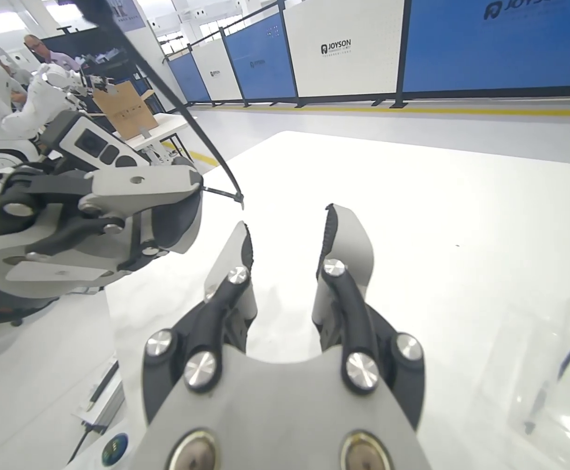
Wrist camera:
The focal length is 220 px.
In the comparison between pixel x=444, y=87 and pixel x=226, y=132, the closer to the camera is pixel x=444, y=87.
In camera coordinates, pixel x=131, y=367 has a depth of 24.0 centimetres.
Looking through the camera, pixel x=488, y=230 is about 24.5 centimetres away.
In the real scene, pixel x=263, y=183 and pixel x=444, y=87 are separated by 224.0 centimetres, point to point.
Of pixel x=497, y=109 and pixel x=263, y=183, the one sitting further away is pixel x=497, y=109.
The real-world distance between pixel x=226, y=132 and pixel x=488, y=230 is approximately 314.8 centimetres.
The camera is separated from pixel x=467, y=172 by 31.9 centimetres.
